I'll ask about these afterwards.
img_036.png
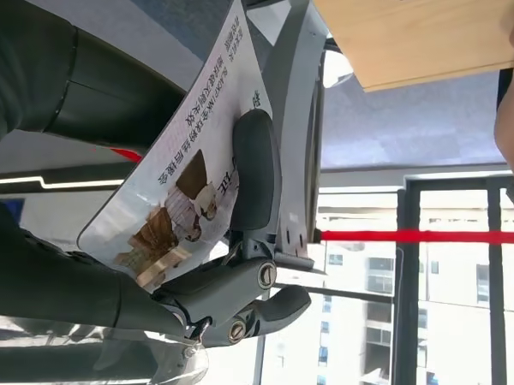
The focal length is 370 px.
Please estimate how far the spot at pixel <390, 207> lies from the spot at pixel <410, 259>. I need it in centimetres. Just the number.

65

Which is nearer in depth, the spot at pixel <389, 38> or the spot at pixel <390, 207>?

spot at pixel <389, 38>

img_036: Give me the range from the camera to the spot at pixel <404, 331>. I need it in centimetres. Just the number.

307

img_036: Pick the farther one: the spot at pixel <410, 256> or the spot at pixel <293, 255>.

spot at pixel <410, 256>

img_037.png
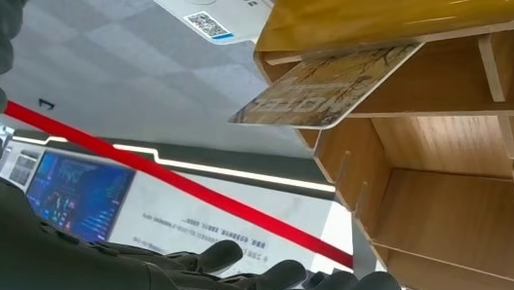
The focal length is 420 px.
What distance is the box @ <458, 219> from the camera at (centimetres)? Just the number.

23

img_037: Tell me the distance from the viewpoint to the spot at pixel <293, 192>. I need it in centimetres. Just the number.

351

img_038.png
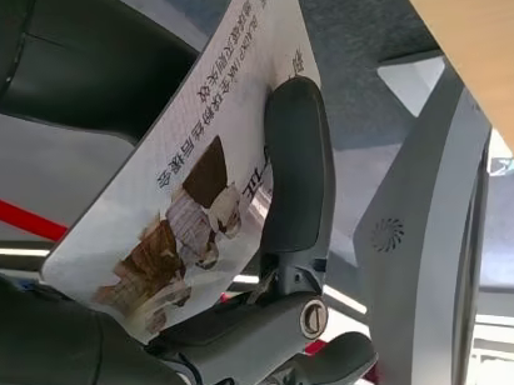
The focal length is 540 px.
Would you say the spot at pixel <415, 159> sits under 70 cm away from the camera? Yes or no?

No.

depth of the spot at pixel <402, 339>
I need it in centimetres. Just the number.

115

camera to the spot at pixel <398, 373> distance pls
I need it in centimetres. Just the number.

112

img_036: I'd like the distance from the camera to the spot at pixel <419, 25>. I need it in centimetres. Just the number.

46

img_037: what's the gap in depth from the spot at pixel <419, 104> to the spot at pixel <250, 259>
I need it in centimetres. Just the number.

331

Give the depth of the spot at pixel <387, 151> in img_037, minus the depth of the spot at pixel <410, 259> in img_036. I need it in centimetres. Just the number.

-296

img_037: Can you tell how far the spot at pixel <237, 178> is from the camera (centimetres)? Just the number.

401

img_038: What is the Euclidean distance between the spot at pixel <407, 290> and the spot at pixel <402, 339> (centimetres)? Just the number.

11

